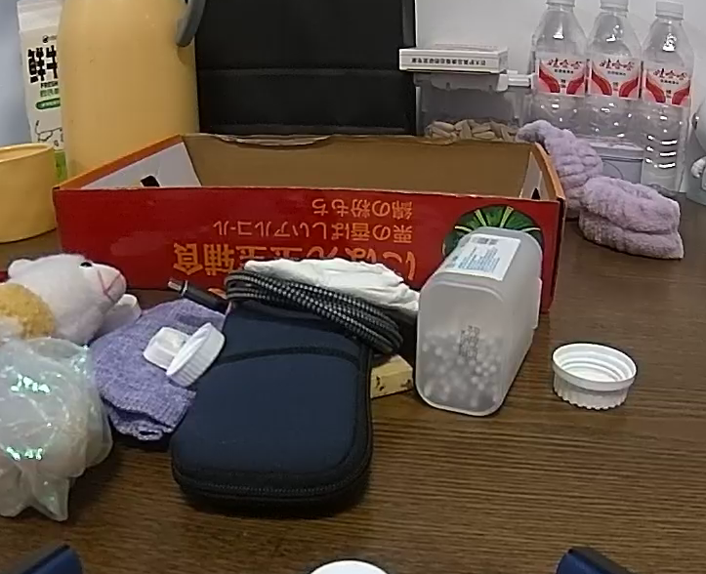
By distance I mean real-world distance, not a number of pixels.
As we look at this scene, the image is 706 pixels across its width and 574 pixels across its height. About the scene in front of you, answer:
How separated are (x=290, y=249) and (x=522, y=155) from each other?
0.266 metres

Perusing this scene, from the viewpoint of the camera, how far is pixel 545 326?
1.338 feet

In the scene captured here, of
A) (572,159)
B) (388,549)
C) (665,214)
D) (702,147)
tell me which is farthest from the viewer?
(702,147)

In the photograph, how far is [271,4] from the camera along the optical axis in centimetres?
73.4

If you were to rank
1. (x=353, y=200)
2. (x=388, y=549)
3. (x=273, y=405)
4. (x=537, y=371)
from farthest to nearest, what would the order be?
1. (x=353, y=200)
2. (x=537, y=371)
3. (x=273, y=405)
4. (x=388, y=549)

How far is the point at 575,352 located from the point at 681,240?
31.9cm

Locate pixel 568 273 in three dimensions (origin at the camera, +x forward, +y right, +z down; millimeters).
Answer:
(495, 151, -11)

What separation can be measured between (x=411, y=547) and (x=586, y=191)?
418 mm

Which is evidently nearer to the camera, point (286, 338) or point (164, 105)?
point (286, 338)

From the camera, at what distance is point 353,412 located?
263mm

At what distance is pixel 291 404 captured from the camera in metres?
0.264

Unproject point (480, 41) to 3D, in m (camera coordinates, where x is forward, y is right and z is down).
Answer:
(0.805, 0.149, -0.288)

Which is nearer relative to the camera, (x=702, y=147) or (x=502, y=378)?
(x=502, y=378)

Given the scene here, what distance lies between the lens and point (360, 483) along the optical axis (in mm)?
249

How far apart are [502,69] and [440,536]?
1.754ft

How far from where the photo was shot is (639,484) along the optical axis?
0.867 ft

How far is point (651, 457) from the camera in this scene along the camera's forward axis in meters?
0.281

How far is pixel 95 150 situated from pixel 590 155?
0.455 meters

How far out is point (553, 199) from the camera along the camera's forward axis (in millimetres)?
403

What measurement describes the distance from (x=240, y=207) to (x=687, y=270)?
338 millimetres

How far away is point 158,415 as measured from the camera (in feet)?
0.916

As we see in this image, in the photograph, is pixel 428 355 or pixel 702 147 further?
pixel 702 147

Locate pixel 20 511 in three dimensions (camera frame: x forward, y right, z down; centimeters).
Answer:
(23.8, -12.2, 8.0)
